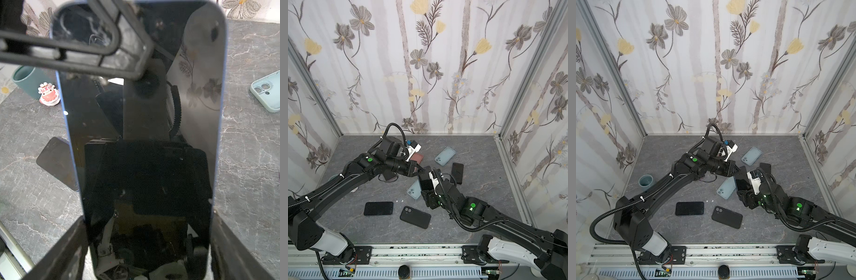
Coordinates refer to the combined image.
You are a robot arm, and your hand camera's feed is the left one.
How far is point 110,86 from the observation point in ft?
0.235

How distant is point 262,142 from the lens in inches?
10.96

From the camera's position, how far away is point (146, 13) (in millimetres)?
60

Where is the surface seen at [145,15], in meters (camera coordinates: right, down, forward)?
(0.002, -0.045, 0.060)

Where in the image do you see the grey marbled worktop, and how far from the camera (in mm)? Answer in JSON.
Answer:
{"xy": [269, 230], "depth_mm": 228}

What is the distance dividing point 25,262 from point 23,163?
0.667 ft

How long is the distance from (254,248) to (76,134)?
286mm

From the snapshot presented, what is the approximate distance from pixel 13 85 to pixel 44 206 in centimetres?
47.6

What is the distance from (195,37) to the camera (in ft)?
0.205

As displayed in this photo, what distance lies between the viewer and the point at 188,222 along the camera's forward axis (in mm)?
86

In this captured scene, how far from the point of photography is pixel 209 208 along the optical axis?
0.083 metres

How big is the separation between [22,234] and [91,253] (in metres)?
0.360

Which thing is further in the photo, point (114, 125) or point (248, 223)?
point (248, 223)

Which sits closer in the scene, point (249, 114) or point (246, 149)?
point (246, 149)

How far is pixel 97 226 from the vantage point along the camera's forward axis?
8.9 centimetres

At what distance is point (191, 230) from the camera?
0.263 feet

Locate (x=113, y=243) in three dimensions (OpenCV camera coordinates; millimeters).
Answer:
(-14, 54, 91)

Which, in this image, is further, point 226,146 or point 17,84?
point 17,84
